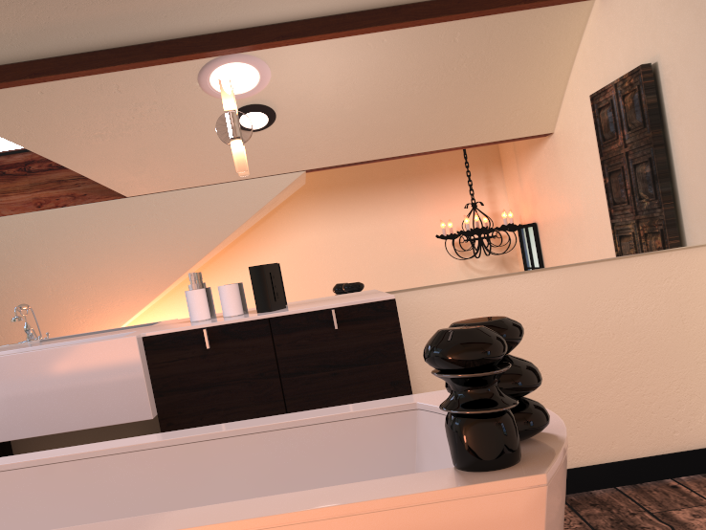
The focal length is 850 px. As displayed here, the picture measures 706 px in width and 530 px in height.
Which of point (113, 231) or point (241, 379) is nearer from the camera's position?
point (241, 379)

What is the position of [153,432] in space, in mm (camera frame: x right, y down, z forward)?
(-734, 617, 3060)

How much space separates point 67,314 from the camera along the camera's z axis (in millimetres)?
3020

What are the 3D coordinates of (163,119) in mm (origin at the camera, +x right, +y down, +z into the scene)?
(-683, -524, 3053)

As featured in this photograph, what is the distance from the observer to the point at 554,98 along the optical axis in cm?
314

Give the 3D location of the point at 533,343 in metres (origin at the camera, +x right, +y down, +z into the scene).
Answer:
(0.66, 0.29, 3.14)

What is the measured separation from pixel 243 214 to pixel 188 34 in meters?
0.67

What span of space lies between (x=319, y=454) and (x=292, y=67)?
170cm

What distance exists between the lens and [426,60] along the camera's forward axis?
10.2 ft

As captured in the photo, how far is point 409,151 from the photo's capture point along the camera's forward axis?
3102 millimetres

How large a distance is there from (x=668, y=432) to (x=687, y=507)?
15.1 inches

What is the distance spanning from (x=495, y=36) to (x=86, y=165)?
1542 mm

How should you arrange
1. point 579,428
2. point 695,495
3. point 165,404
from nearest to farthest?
point 165,404 < point 695,495 < point 579,428

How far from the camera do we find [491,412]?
120 centimetres

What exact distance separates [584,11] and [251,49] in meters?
1.21

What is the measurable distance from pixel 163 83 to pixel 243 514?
221 centimetres

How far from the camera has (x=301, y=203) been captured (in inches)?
121

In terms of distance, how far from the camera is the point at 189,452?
1.81m

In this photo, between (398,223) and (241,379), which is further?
(398,223)

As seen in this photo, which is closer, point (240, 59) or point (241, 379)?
point (241, 379)

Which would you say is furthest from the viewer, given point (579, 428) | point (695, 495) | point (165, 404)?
point (579, 428)

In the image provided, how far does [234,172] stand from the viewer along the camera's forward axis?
3.06m

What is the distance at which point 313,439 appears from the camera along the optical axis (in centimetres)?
183
